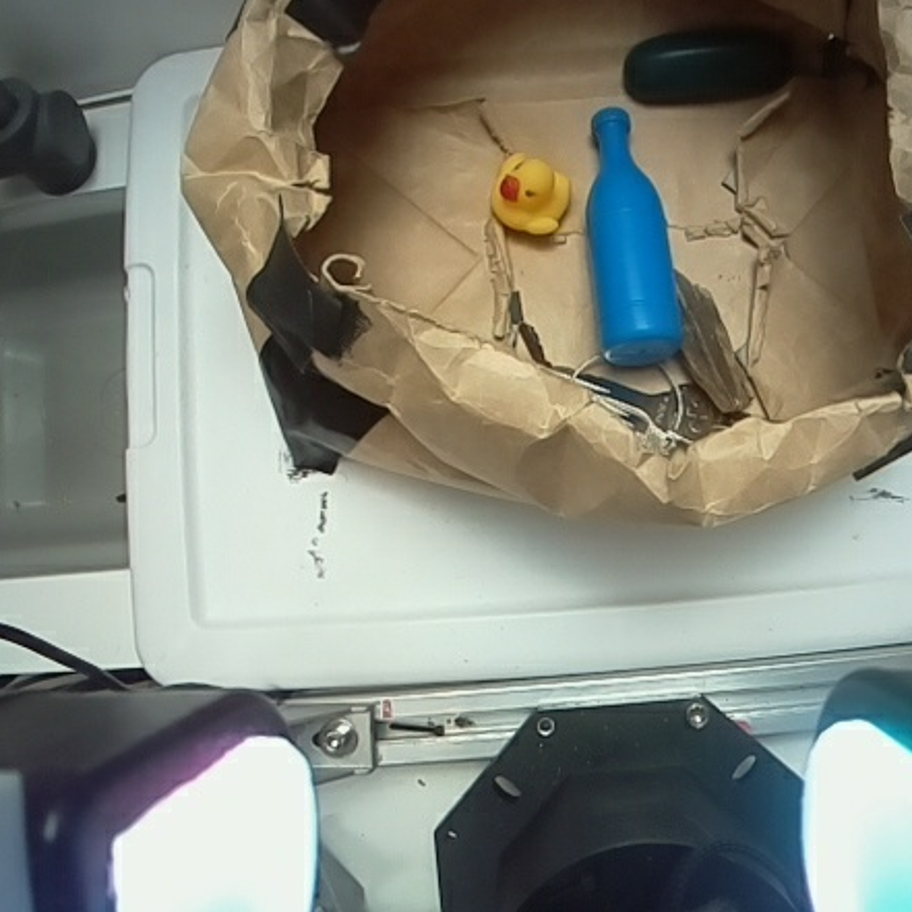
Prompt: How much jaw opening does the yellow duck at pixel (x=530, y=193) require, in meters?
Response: ~0.035 meters

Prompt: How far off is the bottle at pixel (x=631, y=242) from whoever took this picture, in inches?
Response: ~11.5 inches

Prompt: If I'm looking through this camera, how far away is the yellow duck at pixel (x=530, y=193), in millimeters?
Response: ~304 millimeters

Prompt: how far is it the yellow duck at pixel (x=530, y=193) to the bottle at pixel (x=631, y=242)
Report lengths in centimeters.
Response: ~5.3 centimeters

